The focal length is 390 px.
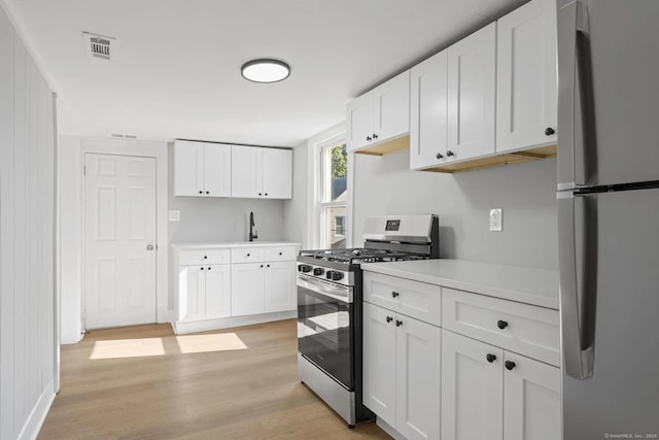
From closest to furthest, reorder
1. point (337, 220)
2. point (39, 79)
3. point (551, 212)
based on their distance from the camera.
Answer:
point (551, 212) → point (39, 79) → point (337, 220)

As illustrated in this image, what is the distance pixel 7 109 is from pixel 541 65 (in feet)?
7.67

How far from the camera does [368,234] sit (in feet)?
10.2

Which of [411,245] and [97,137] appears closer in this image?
[411,245]

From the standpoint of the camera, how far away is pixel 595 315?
974mm

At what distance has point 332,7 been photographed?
1.85 metres

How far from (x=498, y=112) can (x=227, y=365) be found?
2.79 metres

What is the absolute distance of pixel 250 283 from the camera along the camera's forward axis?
14.9 ft

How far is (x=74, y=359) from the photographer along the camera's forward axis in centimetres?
348

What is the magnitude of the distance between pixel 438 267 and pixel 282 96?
182 cm

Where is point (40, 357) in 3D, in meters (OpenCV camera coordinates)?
(-1.74, 0.82, 2.38)

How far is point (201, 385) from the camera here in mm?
2887

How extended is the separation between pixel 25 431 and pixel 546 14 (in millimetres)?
3152

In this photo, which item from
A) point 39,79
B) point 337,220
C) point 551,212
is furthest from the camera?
point 337,220

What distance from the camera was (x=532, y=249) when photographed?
2.00m

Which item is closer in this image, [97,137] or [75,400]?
[75,400]

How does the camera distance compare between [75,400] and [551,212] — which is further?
[75,400]

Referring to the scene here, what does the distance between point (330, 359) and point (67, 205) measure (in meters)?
3.27

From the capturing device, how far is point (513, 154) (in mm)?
1877

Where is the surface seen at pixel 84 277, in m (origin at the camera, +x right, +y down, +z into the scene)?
(-2.75, 0.65, 4.45)

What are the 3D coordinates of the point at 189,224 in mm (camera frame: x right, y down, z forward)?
(-1738, 51, 4918)

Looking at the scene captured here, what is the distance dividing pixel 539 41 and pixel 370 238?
1.79 meters

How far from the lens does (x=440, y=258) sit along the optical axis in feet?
8.48
